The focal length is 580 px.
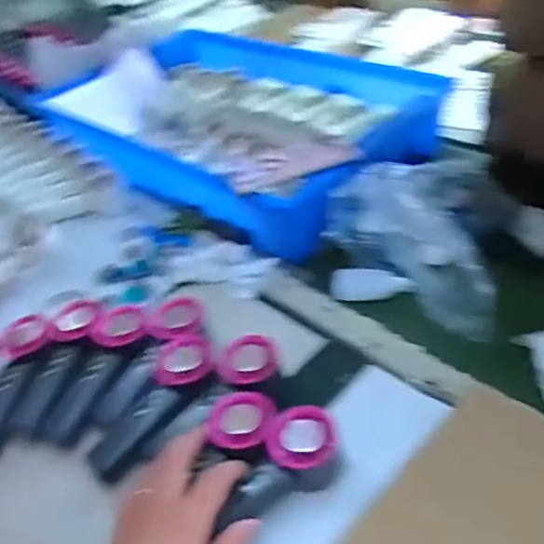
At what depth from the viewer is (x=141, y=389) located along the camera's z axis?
0.582m

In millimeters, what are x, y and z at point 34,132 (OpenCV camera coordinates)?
(-416, -243, 1013)

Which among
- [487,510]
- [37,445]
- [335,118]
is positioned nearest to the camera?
[487,510]

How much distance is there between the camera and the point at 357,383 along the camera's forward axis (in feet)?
1.927

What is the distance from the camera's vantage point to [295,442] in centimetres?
49.3

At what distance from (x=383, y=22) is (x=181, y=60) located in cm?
48.0

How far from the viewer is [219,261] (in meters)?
0.767

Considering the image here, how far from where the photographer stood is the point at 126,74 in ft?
3.711

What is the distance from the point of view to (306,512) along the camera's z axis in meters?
0.487

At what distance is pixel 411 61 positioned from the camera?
3.808 ft

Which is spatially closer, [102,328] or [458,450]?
[458,450]

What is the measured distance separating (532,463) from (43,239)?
25.19 inches

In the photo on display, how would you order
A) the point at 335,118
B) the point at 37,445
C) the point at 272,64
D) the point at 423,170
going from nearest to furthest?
the point at 37,445
the point at 423,170
the point at 335,118
the point at 272,64

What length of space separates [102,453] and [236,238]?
330 millimetres

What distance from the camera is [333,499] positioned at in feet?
1.631

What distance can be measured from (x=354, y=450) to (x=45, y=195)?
637 millimetres

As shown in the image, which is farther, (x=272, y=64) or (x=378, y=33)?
(x=378, y=33)

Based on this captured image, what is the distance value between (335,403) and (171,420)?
0.523 ft

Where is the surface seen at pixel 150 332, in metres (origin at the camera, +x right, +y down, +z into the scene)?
(-0.129, 0.064, 0.618)

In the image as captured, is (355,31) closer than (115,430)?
No

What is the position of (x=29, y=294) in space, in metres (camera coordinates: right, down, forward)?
(-0.320, 0.030, 0.765)

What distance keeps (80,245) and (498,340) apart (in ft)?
1.809

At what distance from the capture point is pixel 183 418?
549mm
